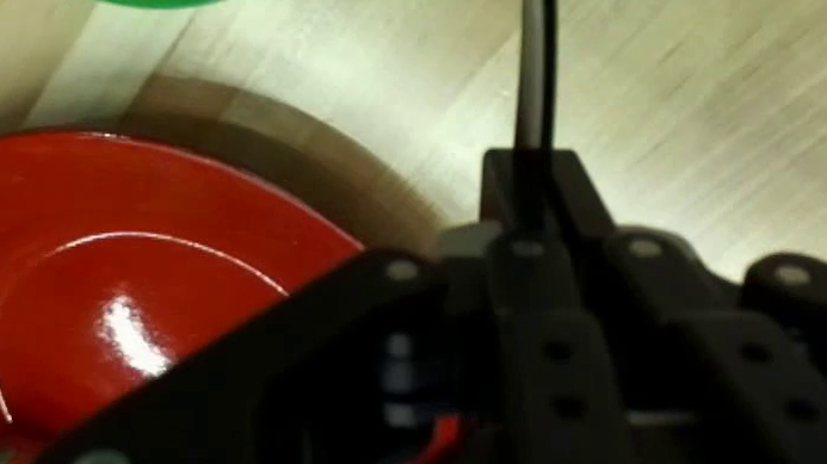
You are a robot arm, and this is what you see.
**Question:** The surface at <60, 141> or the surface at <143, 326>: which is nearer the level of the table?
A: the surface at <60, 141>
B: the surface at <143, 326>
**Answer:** B

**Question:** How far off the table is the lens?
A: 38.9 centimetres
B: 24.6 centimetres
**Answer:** B

